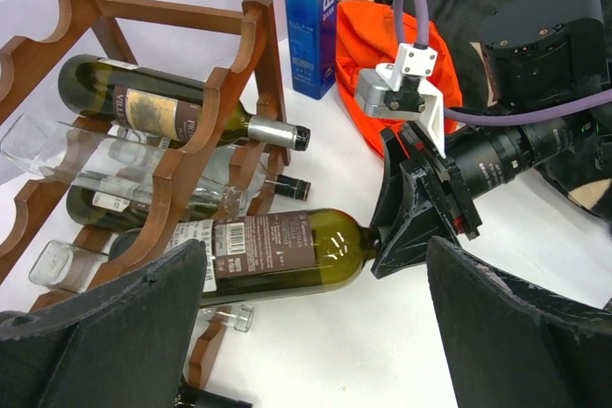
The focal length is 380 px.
**How far do the fingertips need to slide left or right to match up with the wine rack at (196, 153)?
[A] 9.7 cm to the left
[B] 9.7 cm to the right**
A

**how far forward along the gripper's pointing direction is the wine rack at (196, 153) relative to the finger tips
[A] 23.5 cm
[B] 14.2 cm**
B

